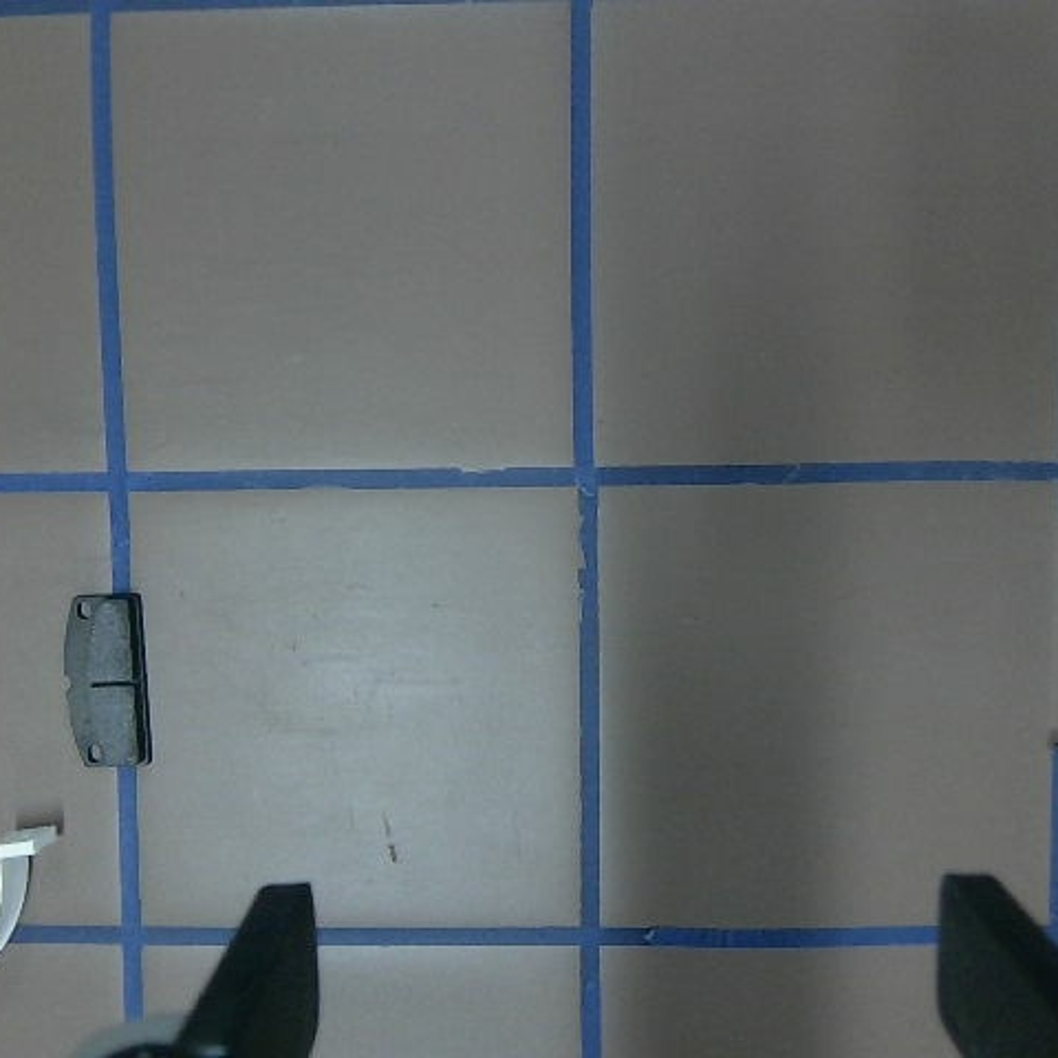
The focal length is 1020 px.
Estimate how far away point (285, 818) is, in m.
0.533
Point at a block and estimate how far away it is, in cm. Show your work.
Pixel: (106, 679)
Opposite edges: (102, 593), (111, 767)
Span in pixels = √((111 − 102)² + (767 − 593)²) = 174 px
True span ≈ 9.0 cm
Depth = focal length × true span ÷ span in pixels = 1020 × 9.0 ÷ 174 = 52.8 cm
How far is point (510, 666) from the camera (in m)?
0.525
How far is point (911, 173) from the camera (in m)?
0.506
